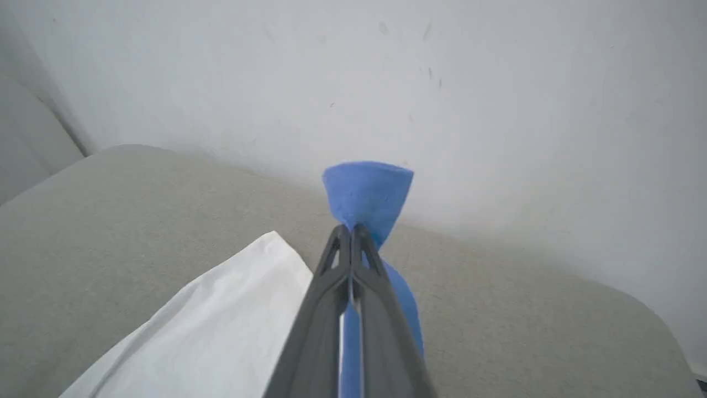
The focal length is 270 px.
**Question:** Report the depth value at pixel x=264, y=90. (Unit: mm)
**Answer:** 509

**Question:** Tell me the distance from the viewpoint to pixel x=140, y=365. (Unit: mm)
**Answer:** 267

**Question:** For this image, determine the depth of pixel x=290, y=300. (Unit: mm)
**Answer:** 329

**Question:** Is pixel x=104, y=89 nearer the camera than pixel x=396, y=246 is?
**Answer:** No.

